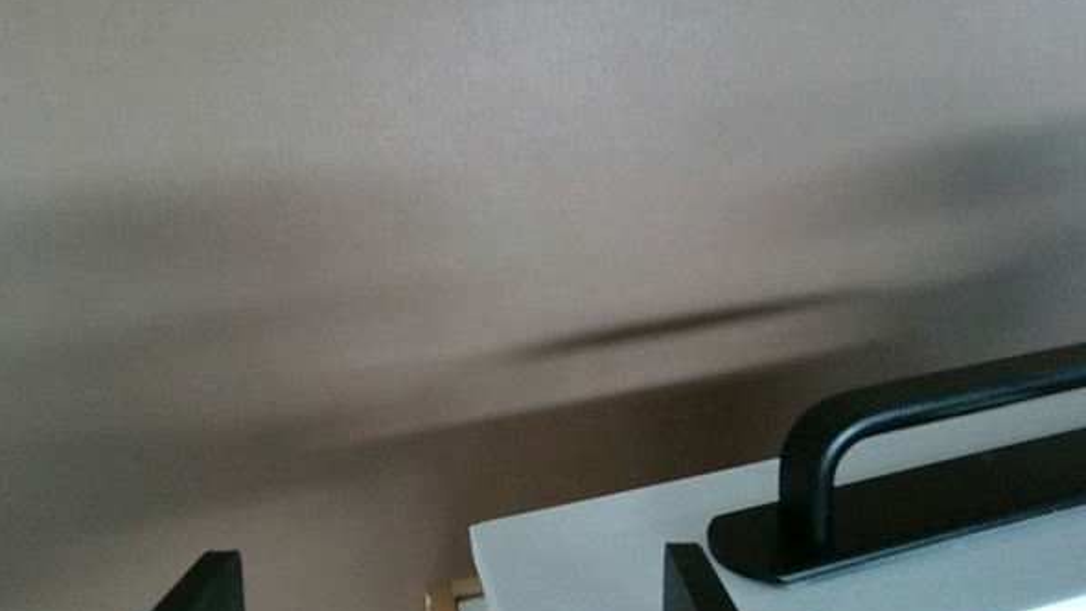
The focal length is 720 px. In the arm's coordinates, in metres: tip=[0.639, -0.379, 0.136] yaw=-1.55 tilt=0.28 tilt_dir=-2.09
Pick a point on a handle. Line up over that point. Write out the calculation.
Handle: pixel (812, 477)
Going straight down, the gripper lands at: (397, 366)
Gap right in the picture: about 0.089 m
Gap up in the picture: about 0.011 m, after correcting for the viewing angle (in raw pixels, the point is below the landing spot)
Picture right, in the arm's axes = (cos(yaw), sin(yaw)) = (cos(-1.55), sin(-1.55)) = (0.021, -1.000)
Picture up, in the arm's axes = (-sin(yaw), cos(yaw)) = (1.000, 0.021)
Move = gap right * picture right + gap up * picture up = 0.089 * (0.021, -1.000) + 0.011 * (1.000, 0.021) = (0.013, -0.089) m
Target = tip + move = (0.639, -0.379) + (0.013, -0.089) = (0.652, -0.468) m
Length of the move = sqrt(0.013^2 + (-0.089)^2) = 0.090 m
Lined up to begin with (within 0.02 m)? 0.090 >= 0.02, so no
